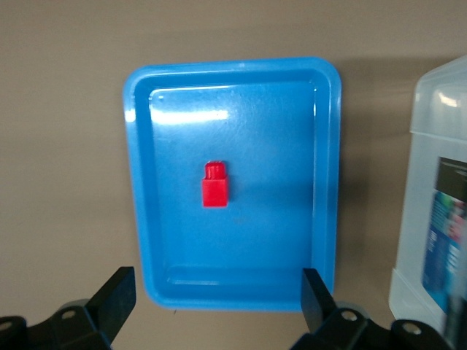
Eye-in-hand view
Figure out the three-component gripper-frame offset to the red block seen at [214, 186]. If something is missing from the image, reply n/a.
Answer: 16 millimeters left; 35 millimeters up; 195 millimeters forward
